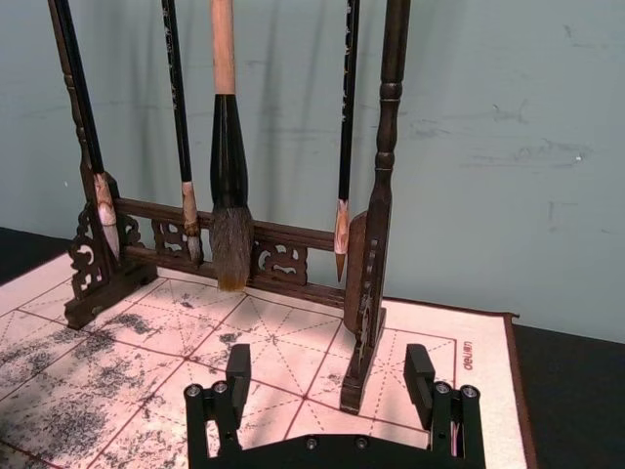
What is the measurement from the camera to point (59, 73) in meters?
0.432

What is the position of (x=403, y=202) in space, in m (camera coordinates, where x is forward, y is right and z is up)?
(0.360, 0.087, 0.030)

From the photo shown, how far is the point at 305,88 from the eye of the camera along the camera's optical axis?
34.8 cm

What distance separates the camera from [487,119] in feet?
1.028

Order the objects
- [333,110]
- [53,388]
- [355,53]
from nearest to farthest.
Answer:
[355,53] → [53,388] → [333,110]

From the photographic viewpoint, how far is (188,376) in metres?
0.289

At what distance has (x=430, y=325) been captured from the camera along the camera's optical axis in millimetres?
346

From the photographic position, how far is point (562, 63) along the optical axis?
28.4cm

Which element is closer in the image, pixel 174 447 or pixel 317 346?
pixel 174 447

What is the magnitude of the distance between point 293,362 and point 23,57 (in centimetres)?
45.8

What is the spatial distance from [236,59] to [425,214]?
229 mm

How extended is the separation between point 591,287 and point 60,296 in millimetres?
504

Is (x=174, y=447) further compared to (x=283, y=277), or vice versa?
(x=283, y=277)

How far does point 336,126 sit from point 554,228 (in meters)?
0.209

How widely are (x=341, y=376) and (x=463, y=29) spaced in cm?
28.3

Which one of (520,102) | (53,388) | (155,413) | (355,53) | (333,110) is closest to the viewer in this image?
(355,53)

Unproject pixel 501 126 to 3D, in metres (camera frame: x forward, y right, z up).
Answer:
(0.312, 0.156, 0.088)

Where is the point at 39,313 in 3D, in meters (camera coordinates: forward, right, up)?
(0.362, -0.257, -0.075)

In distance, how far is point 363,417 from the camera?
258mm

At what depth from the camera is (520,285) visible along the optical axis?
0.352m

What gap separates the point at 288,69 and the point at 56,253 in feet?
1.200

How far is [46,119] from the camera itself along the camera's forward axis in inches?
18.18
